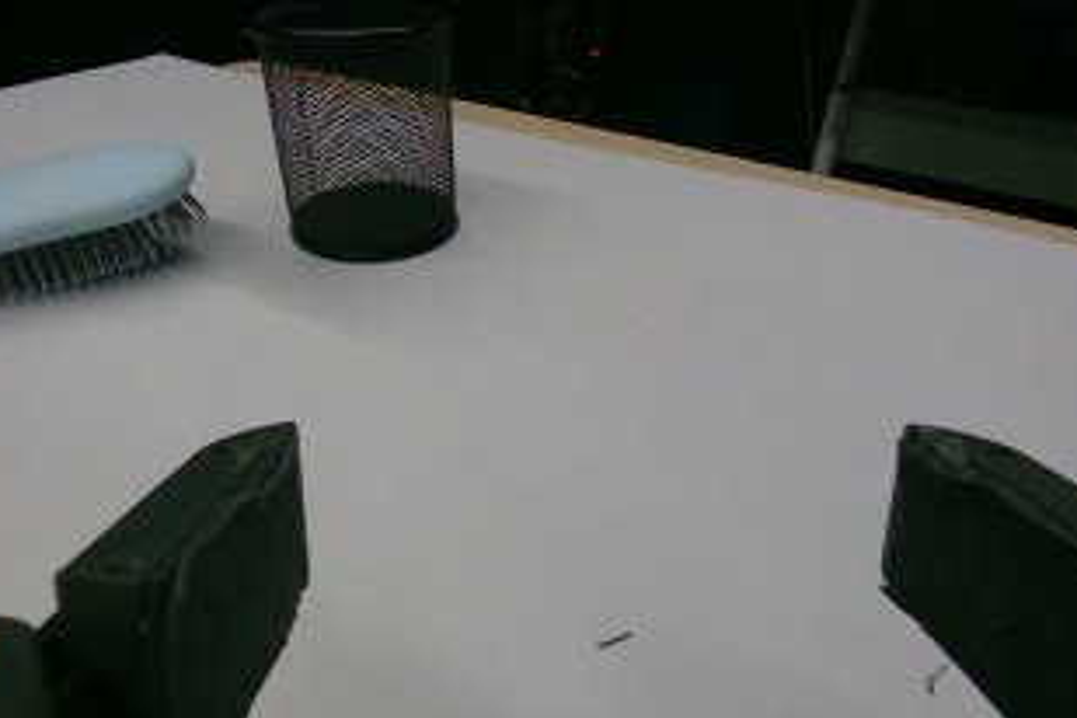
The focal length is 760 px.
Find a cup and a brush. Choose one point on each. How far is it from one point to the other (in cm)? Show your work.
Cup: pixel (357, 81), depth ≈ 30.3 cm
Brush: pixel (54, 221), depth ≈ 31.0 cm
Gap in the image plane ≈ 13.8 cm
Depth gap = 31.0 - 30.3 = 0.7 cm
Distance = √(gap in the image plane² + depth gap²) = √(13.8² + 0.7²) = 13.8 cm
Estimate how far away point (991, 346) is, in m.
0.303
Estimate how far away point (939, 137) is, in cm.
149.1
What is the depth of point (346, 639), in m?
0.191
